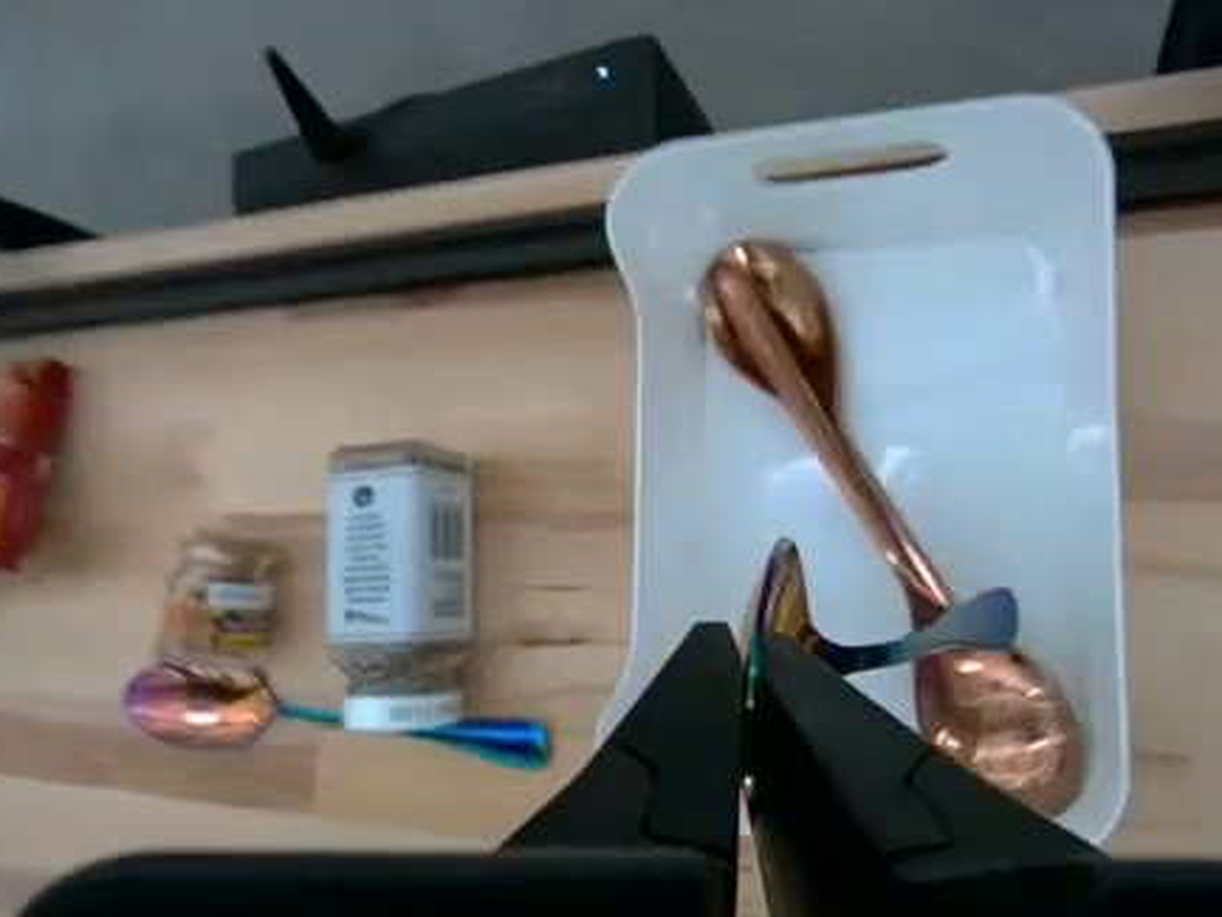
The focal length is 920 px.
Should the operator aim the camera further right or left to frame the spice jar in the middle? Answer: left
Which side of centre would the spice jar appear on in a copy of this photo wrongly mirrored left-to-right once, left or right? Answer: right
